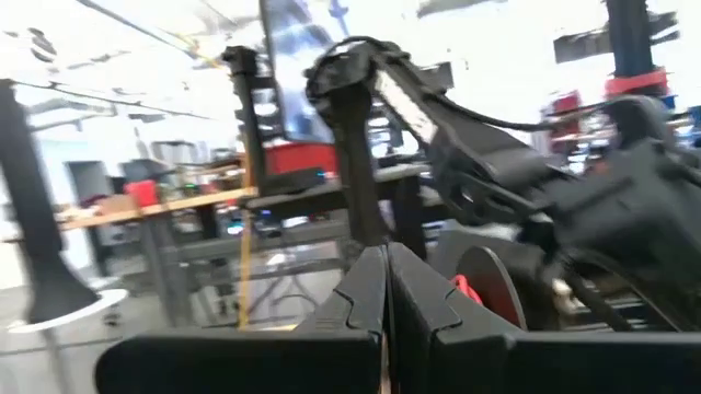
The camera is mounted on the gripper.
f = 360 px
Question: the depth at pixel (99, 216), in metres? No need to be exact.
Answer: 2.34

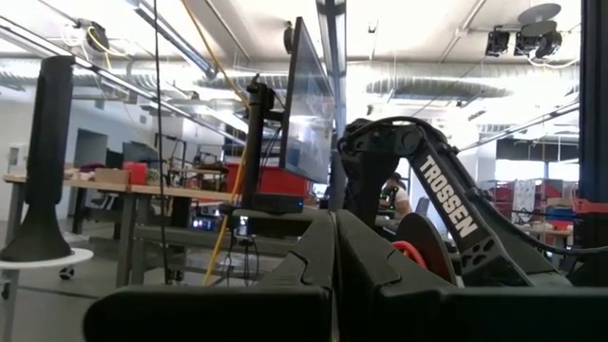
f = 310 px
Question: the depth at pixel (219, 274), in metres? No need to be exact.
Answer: 2.23

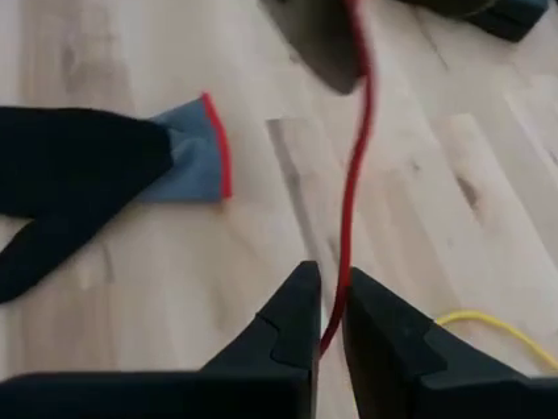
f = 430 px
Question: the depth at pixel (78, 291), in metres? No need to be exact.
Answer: 0.24

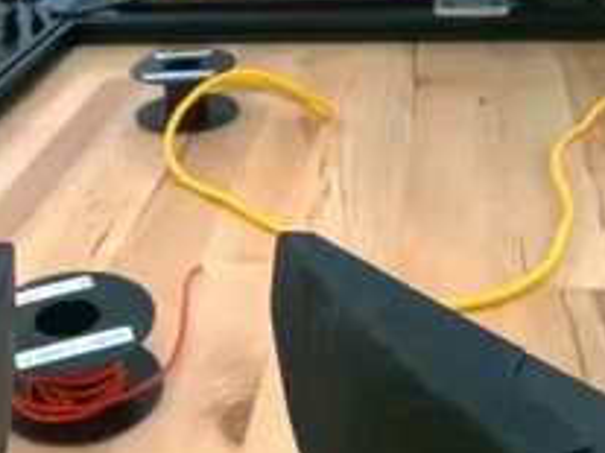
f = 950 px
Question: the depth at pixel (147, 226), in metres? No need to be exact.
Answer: 0.49

